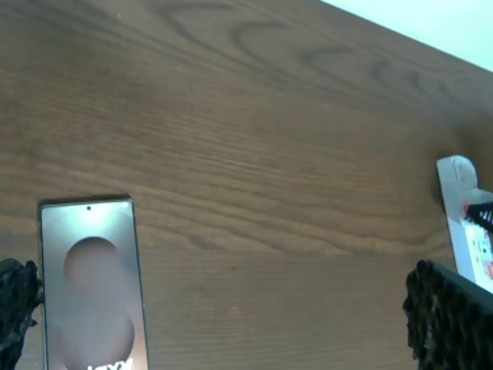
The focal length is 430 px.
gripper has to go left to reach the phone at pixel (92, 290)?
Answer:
yes
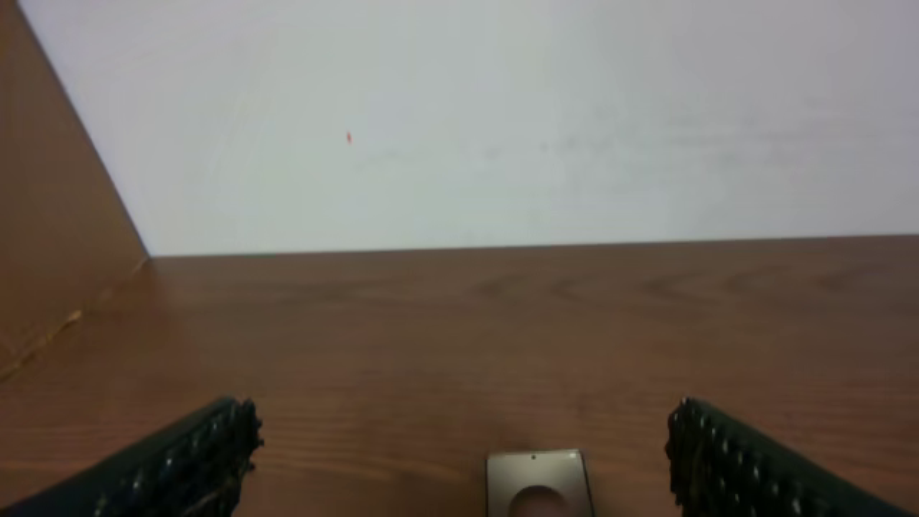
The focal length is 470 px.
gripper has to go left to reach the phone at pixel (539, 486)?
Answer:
no
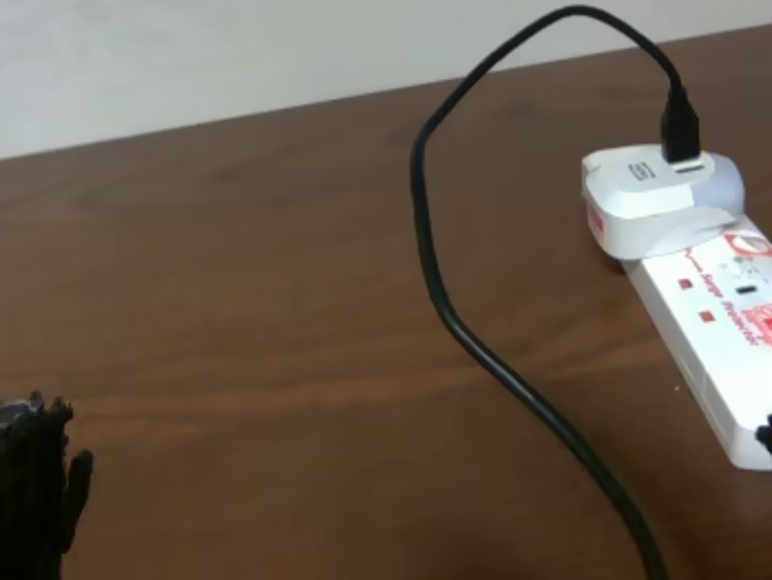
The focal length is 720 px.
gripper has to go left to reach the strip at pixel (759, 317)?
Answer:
no
